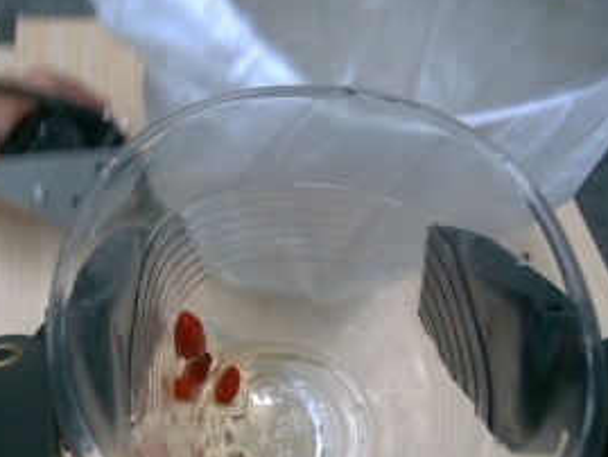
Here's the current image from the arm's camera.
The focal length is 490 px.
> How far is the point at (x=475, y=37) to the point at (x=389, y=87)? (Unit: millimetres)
88 mm
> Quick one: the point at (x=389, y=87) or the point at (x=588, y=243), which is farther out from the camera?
the point at (x=588, y=243)
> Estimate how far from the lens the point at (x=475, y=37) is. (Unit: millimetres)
323 mm
